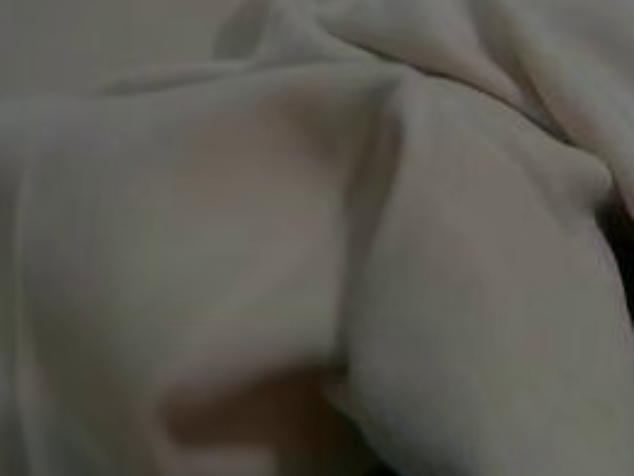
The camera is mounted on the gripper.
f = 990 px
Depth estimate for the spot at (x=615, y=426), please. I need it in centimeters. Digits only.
6.4

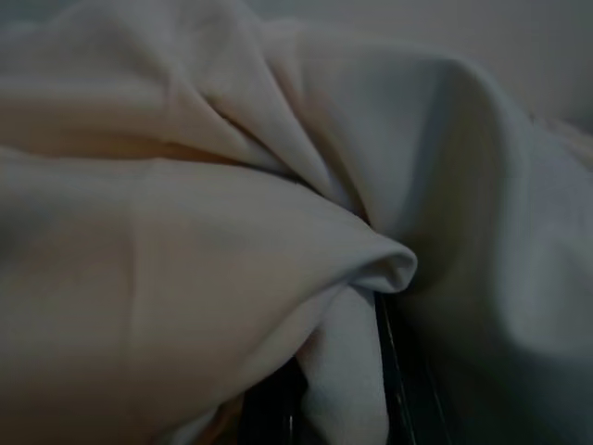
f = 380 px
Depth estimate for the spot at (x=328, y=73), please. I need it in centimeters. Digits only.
8.3

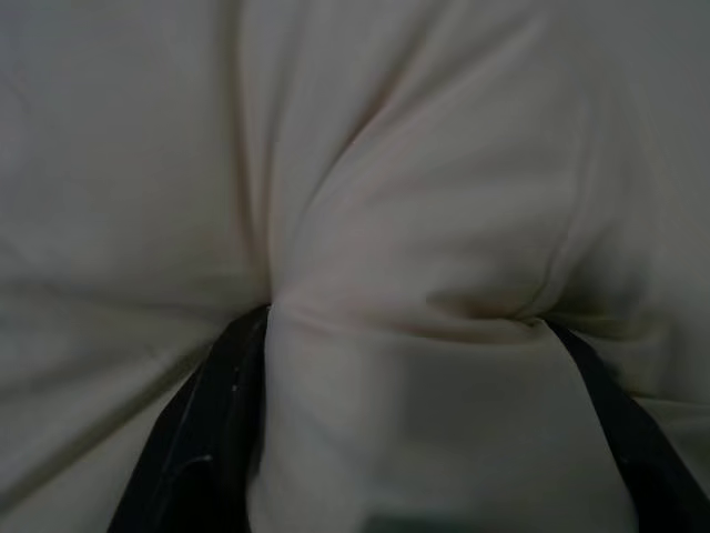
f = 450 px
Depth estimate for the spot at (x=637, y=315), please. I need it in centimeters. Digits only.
9.2

